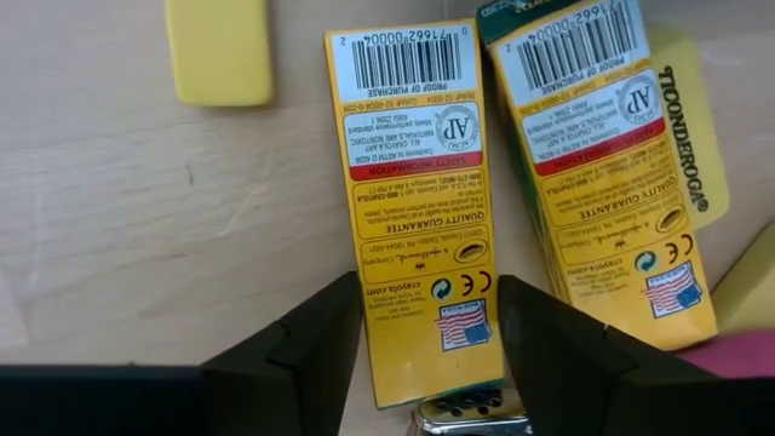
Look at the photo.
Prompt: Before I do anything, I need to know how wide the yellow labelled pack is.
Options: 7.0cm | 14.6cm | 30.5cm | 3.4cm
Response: 3.4cm

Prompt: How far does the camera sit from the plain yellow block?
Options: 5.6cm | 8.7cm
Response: 8.7cm

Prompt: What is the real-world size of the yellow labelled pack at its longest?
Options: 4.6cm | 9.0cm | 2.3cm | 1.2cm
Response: 9.0cm

